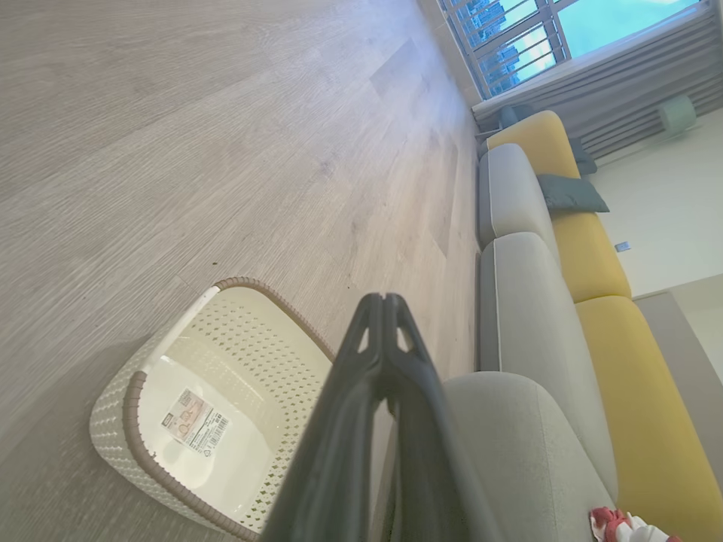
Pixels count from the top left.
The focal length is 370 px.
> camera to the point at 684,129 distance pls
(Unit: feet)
10.2
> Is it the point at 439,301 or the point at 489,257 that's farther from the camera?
point at 489,257
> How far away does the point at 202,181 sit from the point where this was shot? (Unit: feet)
2.2
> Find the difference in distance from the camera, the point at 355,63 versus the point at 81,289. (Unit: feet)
3.2
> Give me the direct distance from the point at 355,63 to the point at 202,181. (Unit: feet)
3.5
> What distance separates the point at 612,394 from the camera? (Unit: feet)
5.2
